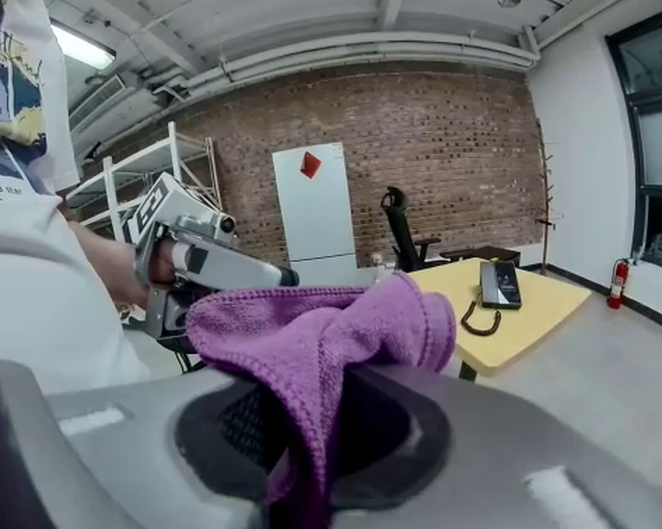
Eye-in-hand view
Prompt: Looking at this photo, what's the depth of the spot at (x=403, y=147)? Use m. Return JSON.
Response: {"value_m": 1.82}

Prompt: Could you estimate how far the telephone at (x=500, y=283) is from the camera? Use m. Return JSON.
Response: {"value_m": 0.56}

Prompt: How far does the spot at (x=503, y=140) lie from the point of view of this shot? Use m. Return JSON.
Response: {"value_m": 1.73}

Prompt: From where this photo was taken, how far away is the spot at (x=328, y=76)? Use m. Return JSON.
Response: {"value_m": 1.61}

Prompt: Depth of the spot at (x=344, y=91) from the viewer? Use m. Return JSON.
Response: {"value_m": 1.66}

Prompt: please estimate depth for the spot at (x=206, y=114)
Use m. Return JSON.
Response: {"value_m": 1.70}

